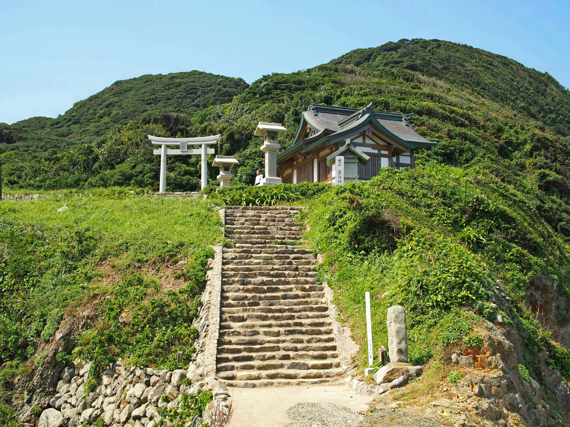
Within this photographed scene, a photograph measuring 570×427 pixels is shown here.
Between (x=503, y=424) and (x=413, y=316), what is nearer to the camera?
(x=503, y=424)

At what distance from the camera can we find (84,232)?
14.0 m

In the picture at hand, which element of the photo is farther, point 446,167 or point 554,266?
point 446,167

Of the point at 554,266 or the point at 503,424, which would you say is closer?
the point at 503,424

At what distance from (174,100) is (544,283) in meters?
69.1

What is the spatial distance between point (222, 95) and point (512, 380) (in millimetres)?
73161

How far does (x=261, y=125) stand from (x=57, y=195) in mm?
10896

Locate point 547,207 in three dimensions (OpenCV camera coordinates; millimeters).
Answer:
(20039, -470, 31359)

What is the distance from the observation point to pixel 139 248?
13367 mm

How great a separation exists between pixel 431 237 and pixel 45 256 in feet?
38.5

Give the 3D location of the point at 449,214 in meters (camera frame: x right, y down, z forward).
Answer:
(5.66, 0.03, 14.09)

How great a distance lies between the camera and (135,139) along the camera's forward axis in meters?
36.7

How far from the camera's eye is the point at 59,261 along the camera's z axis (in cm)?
1271

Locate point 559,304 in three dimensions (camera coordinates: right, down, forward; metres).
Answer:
(9.44, 3.13, 14.11)

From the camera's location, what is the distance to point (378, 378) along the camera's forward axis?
7672 millimetres

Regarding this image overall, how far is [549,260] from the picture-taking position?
14.6 meters

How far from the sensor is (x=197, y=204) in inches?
693

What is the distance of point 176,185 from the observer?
31703 mm

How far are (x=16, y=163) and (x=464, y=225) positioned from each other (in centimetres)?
3524

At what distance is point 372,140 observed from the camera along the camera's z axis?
24.1 m

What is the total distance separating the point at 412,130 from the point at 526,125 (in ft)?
87.3

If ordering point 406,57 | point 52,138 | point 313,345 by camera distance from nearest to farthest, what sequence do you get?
point 313,345 → point 52,138 → point 406,57

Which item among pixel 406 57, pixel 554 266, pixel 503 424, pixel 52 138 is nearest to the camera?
pixel 503 424
